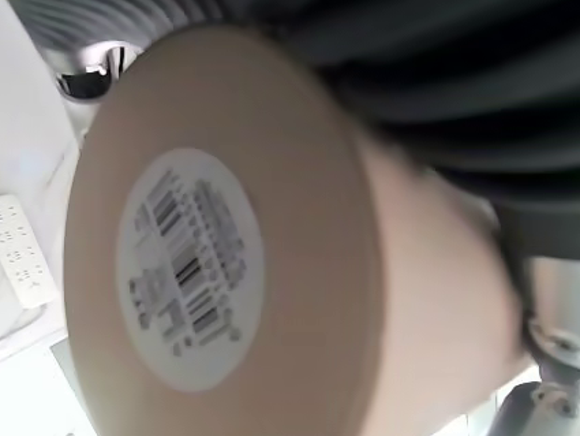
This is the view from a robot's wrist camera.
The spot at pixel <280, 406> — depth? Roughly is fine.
Approx. 6 cm.
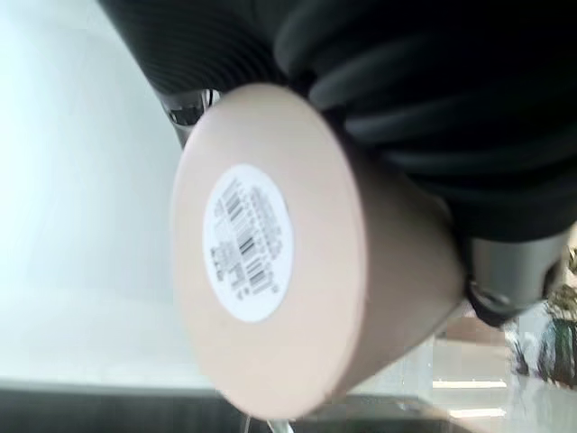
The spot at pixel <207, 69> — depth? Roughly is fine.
Approx. 8 cm.
